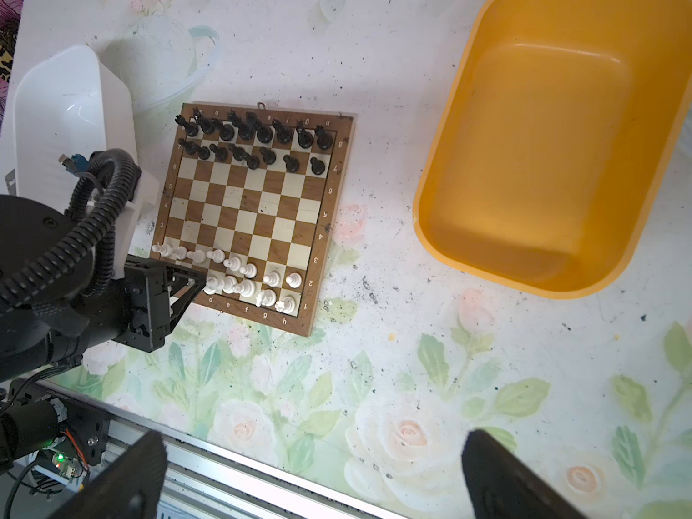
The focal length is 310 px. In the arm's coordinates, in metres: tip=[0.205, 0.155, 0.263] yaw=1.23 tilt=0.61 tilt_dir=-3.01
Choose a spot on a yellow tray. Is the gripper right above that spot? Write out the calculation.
Yellow tray: at (571, 125)
Spot straight below the gripper: (380, 336)
Offset right in the picture ≈ 0.184 m
Offset up in the picture ≈ 0.196 m
Picture right, in the arm's axes = (cos(yaw), sin(yaw)) = (cos(1.23), sin(1.23)) = (0.334, 0.942)
Picture up, in the arm's axes = (-sin(yaw), cos(yaw)) = (-0.942, 0.334)
Move = offset right · picture right + offset up · picture up = 0.184 · (0.334, 0.942) + 0.196 · (-0.942, 0.334) = (-0.123, 0.239) m
New position = tip + move = (0.205, 0.155) + (-0.123, 0.239) = (0.082, 0.394) m
Length of the move = √((-0.123)² + 0.239²) = 0.269 m
Lined up (within 0.02 m)? 0.269 ≥ 0.02, so no
